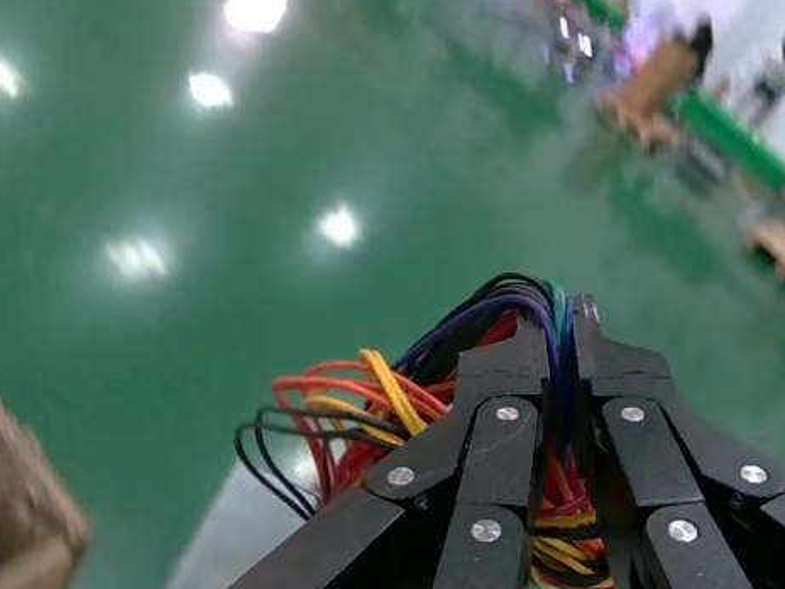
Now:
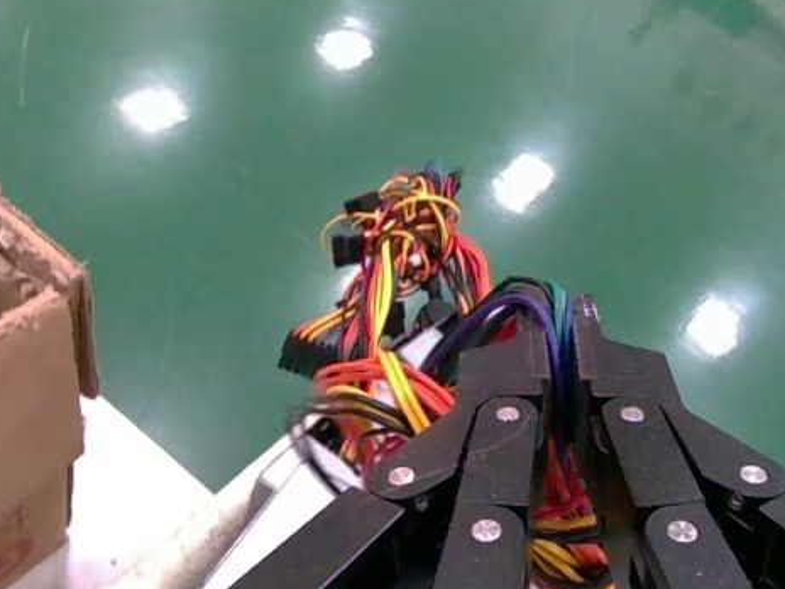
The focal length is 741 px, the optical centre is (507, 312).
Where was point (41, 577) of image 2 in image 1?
out of view
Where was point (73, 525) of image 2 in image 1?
out of view
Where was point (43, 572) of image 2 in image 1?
out of view
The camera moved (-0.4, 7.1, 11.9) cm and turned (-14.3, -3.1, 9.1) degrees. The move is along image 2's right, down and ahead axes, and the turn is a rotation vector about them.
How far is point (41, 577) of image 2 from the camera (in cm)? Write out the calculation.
Match in image 1: out of view, so can't triangulate
Depth: about 49.2 cm
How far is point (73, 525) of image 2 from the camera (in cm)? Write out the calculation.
Match in image 1: out of view, so can't triangulate
Depth: about 52.0 cm
